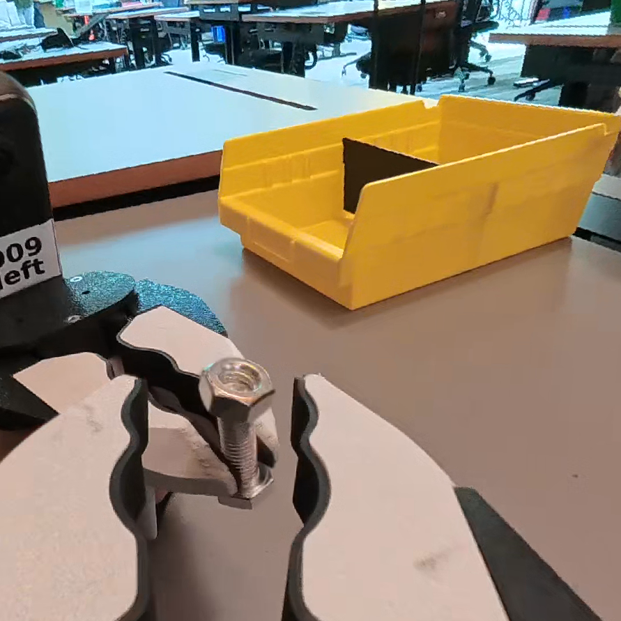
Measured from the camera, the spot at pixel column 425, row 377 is 0.40 metres away.
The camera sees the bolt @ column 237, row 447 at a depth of 0.14 metres.
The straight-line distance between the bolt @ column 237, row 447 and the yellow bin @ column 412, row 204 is 0.34 metres.
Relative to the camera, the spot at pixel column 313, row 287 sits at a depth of 0.51 metres.
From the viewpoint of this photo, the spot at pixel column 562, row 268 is 0.55 metres away.
